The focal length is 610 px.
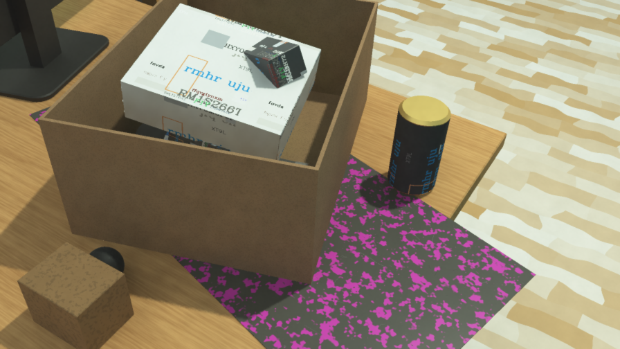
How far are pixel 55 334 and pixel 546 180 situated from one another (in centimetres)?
162.5

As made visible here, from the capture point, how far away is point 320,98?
3.254 ft

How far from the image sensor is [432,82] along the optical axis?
232.3 centimetres

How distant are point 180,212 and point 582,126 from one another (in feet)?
6.056

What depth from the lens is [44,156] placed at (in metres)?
0.856

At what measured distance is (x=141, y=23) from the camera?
814 mm

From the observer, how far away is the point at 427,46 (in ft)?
8.354

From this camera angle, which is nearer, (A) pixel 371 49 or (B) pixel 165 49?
(B) pixel 165 49

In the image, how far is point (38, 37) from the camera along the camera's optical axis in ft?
3.244

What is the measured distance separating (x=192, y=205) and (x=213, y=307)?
115mm

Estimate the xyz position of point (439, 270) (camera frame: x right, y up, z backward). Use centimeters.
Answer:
(15.3, -11.4, -72.4)

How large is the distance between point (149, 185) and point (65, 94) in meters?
0.139

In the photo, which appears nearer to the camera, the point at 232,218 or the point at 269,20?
the point at 232,218

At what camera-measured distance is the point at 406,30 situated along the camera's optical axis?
8.693ft

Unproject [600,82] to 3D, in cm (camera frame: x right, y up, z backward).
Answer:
(113.1, 35.7, -237.5)

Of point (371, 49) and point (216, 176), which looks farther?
point (371, 49)

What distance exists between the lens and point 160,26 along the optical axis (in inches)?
34.33
